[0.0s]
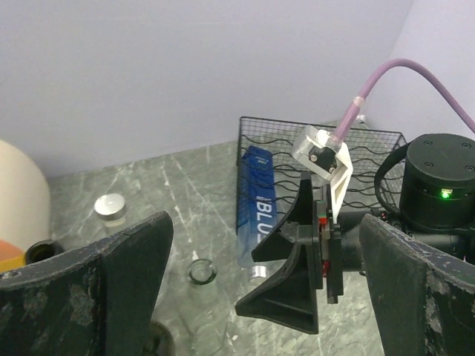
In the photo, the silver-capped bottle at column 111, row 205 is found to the left of the gripper.
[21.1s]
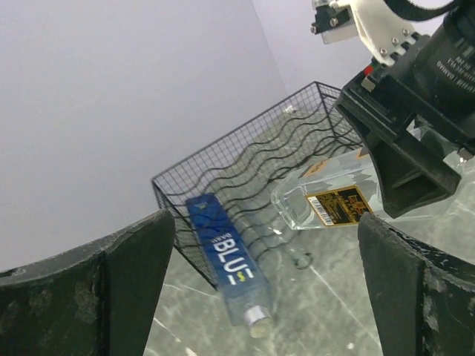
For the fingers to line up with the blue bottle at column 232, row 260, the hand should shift 6.1 cm to the left.
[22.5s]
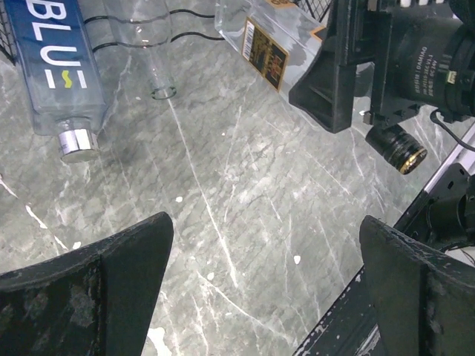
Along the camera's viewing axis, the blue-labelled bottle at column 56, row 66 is 28.5 cm out.
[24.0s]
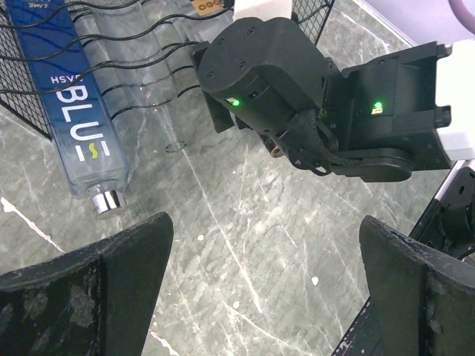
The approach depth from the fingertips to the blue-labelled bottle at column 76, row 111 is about 19.3 cm.
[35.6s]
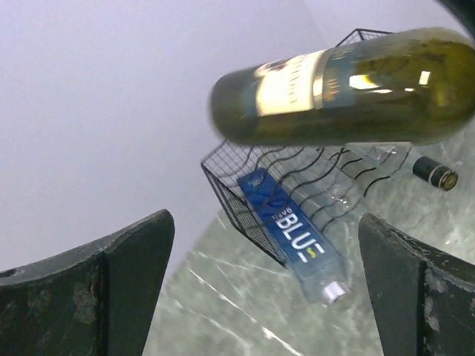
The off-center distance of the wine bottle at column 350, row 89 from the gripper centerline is 5.1 cm to the right.
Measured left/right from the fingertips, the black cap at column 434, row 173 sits 19.8 cm to the right.
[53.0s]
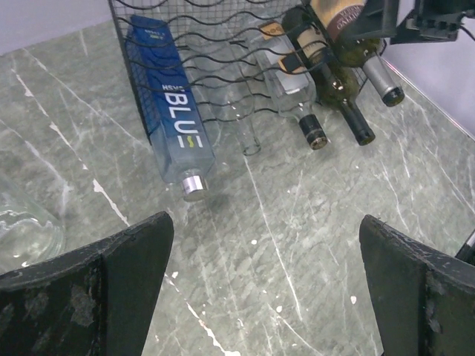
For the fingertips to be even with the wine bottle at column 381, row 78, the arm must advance 29.8 cm.
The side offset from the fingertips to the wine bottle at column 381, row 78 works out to 14.1 cm to the right.
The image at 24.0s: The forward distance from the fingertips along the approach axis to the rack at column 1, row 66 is 22.2 cm.
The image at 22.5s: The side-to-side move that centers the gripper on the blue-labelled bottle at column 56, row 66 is 19.5 cm to the left.
